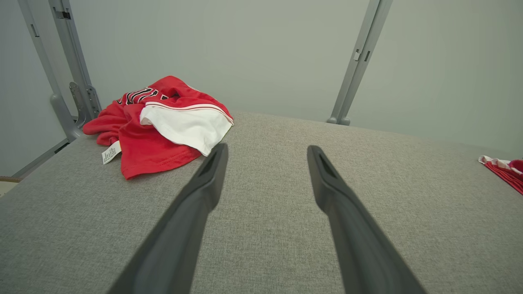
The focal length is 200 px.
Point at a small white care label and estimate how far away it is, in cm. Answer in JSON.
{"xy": [113, 150], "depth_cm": 25.6}
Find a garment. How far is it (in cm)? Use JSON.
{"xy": [168, 106], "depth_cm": 30.5}
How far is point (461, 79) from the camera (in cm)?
62.0
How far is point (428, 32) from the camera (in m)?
0.561
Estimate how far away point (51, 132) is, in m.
0.557
